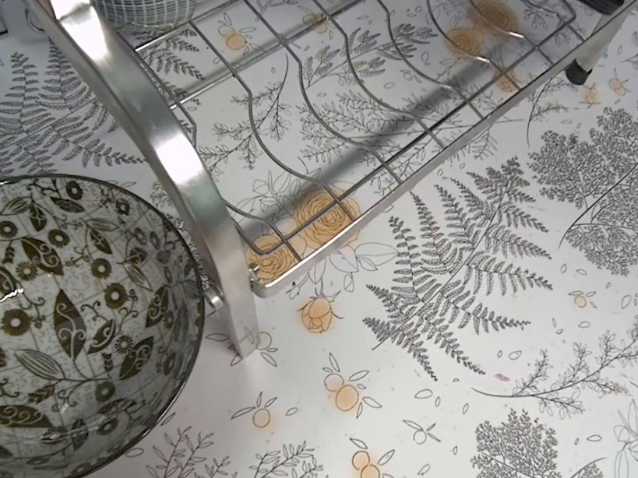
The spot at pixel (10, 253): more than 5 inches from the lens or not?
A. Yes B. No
A
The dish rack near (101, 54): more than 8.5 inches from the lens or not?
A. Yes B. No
B
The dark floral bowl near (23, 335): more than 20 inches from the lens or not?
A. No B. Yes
A
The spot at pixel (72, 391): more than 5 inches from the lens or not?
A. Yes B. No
A
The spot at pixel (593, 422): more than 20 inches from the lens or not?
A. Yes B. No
B
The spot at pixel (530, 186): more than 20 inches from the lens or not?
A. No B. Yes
A
